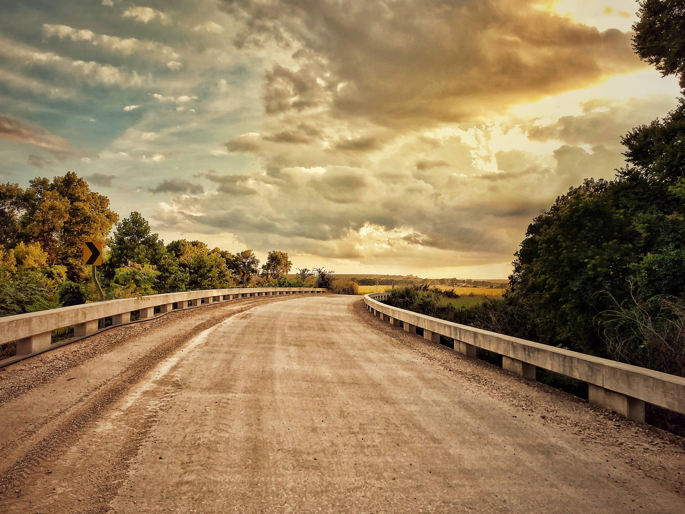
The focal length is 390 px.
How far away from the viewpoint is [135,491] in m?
2.85

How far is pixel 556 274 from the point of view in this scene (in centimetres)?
1854

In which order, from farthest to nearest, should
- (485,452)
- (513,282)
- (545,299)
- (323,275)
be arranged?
(323,275) → (513,282) → (545,299) → (485,452)

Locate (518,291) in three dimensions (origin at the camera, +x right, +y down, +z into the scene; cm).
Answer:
(1070, 212, 2394)

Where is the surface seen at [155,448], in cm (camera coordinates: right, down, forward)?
(-172, 176, 351)

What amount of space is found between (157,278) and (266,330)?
61.1ft

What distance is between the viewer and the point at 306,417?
4486 millimetres

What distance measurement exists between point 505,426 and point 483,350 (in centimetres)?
1062

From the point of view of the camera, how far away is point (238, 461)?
334 centimetres

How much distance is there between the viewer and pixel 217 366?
21.2 feet

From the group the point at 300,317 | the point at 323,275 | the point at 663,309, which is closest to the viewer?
the point at 663,309

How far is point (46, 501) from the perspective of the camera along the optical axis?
2.69 meters

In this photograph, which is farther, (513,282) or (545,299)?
(513,282)

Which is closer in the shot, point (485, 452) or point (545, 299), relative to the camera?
point (485, 452)

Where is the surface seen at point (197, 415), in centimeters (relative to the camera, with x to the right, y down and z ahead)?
(-164, 179, 432)

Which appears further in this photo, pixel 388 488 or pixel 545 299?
pixel 545 299

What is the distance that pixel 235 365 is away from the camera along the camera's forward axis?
668 centimetres

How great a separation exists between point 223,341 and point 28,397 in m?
4.11

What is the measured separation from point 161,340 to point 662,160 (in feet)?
56.8

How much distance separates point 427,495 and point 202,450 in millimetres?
2005

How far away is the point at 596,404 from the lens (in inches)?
215

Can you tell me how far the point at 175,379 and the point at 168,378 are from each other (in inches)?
5.6

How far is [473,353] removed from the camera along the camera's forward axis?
8575 mm
